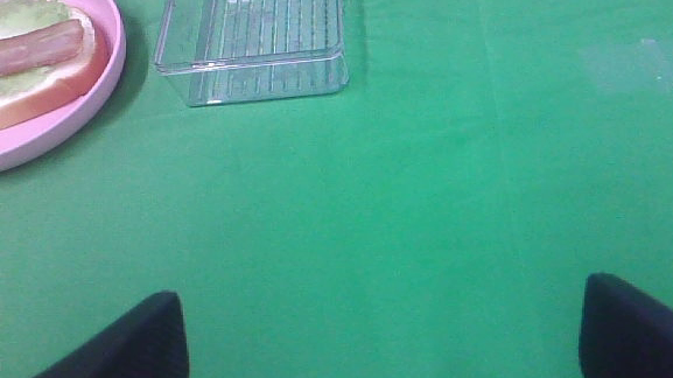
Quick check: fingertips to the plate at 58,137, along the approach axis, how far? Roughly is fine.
Around 30 centimetres to go.
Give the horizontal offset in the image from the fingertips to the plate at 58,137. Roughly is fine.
22 centimetres to the left to line up with the plate at 58,137.
